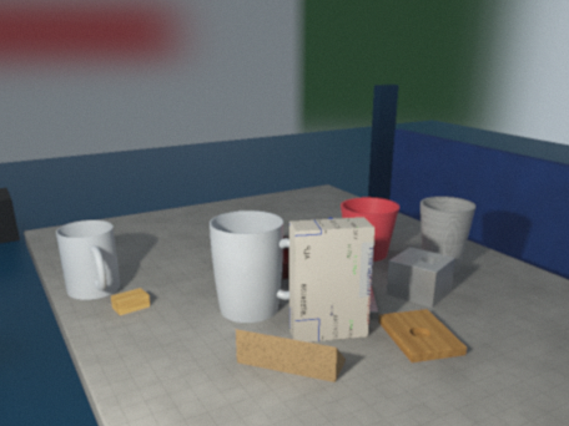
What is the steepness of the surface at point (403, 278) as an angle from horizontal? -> Approximately 90°.
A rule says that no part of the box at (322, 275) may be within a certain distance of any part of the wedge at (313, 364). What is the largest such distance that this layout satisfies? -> Approximately 0.013 metres.
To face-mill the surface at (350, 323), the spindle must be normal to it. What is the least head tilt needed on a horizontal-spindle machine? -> Approximately 0°.
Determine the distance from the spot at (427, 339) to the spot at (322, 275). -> Approximately 0.137 metres.
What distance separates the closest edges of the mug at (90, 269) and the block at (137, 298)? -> Approximately 0.014 metres.
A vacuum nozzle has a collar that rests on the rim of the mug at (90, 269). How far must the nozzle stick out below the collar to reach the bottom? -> Approximately 0.084 metres.
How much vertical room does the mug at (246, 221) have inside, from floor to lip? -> Approximately 0.108 metres.
